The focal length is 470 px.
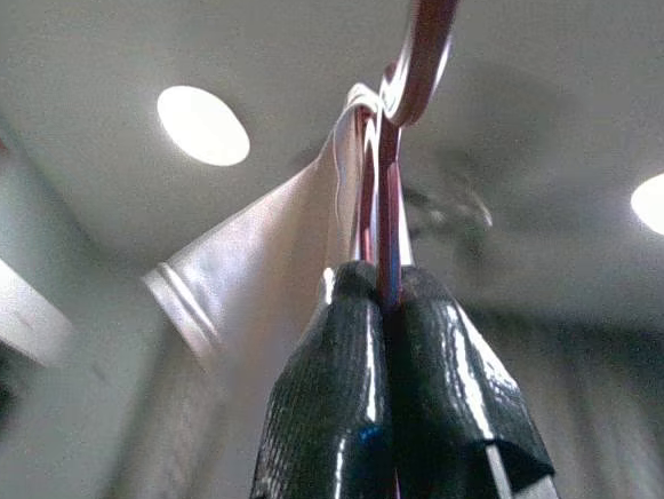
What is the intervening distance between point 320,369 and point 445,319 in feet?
0.07

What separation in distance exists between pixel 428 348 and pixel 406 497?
0.066 ft

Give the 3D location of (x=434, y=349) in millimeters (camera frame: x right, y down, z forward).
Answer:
(15, 14, 65)

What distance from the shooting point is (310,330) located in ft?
0.23

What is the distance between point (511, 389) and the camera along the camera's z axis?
62mm

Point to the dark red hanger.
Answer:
(420, 46)

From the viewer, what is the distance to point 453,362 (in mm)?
63

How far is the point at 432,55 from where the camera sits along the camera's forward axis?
0.06m

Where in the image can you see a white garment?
[258, 263]

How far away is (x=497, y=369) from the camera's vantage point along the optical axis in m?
0.06

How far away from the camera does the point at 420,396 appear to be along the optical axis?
62 mm

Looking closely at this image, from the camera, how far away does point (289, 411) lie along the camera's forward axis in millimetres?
61

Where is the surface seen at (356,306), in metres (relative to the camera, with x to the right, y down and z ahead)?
(0.004, 0.009, 0.071)

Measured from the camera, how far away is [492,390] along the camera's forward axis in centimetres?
6.1
